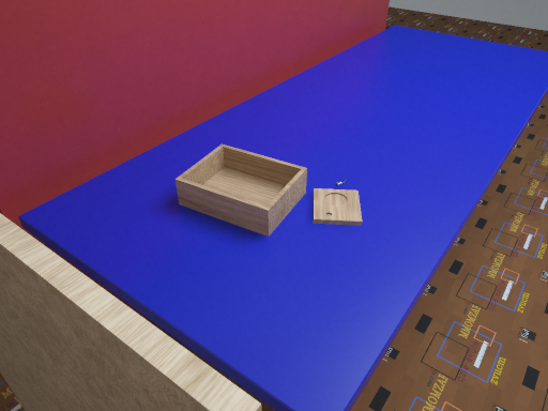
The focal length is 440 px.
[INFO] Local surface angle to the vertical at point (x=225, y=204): 0°
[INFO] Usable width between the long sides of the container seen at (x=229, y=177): 13.7 centimetres
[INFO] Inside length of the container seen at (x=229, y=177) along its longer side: 18.2 centimetres
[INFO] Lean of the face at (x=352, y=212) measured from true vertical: 90°
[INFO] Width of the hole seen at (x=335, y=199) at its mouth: 4.4 centimetres
